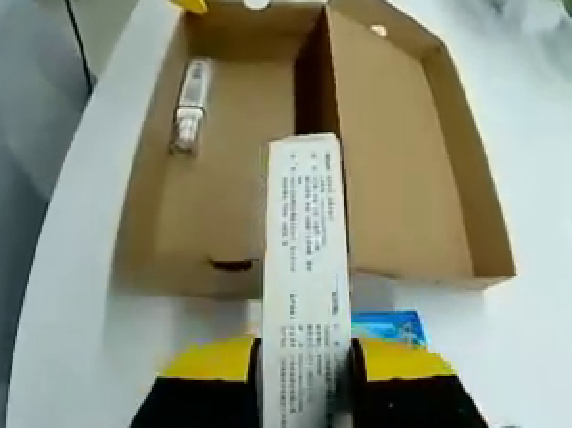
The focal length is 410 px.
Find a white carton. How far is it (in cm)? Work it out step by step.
Pixel: (306, 285)
Edges: (262, 299), (350, 298)
Apparent size = √((350 − 262)² + (299 − 298)²) = 88 px
Real size ≈ 2.8 cm
Depth = focal length × real size / apparent size = 410 × 2.8 / 88 = 13.0 cm
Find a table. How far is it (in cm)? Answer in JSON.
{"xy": [555, 148], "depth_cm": 45.7}
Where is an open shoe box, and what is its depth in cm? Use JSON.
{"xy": [411, 141], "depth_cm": 37.7}
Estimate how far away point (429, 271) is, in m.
0.30
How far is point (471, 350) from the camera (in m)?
0.30
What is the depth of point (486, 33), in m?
0.59
